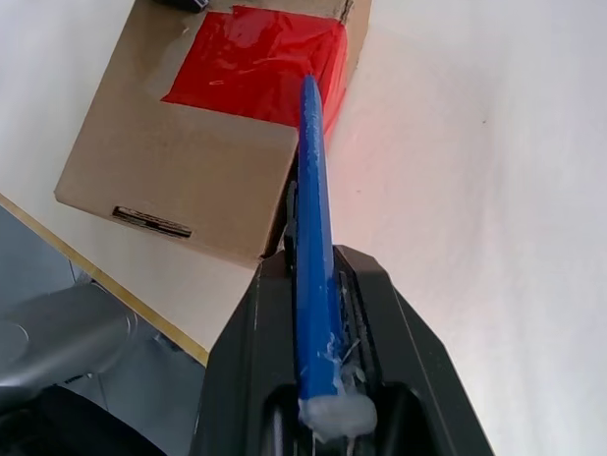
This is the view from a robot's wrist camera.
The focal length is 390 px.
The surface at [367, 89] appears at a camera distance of 8.0 in.
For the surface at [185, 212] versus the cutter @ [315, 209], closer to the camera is the cutter @ [315, 209].
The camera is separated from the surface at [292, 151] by 4.9 in.
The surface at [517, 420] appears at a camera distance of 6.7 in.
